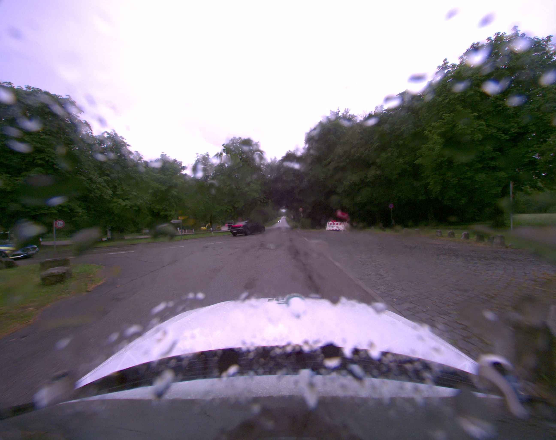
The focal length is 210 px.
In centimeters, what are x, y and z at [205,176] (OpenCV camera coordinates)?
(-1296, -713, 3545)

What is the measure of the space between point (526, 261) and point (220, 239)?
18294mm

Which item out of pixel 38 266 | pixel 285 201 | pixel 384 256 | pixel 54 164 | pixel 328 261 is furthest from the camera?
pixel 285 201

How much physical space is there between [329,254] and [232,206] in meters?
31.2

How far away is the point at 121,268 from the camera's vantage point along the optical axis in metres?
8.39

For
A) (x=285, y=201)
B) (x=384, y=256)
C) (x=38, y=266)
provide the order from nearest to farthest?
1. (x=384, y=256)
2. (x=38, y=266)
3. (x=285, y=201)

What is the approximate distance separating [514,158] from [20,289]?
30149mm

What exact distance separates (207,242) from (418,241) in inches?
581

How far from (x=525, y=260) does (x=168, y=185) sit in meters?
35.0

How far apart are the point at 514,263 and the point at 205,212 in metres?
36.5

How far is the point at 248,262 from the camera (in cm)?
742

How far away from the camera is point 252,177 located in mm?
36822

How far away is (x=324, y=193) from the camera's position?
4025 cm

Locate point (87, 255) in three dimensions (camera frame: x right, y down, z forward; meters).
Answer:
(-12.37, 2.31, 13.25)

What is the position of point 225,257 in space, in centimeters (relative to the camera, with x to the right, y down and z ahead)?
(-239, 163, 878)

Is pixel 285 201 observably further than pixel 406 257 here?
Yes

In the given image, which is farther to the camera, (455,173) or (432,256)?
(455,173)

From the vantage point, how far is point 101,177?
82.3 feet

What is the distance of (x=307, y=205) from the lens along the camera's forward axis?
3410 centimetres

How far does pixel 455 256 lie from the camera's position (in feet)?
25.5

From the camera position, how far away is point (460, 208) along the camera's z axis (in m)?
34.2

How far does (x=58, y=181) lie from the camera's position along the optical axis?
1970 cm

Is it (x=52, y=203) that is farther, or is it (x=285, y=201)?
(x=285, y=201)
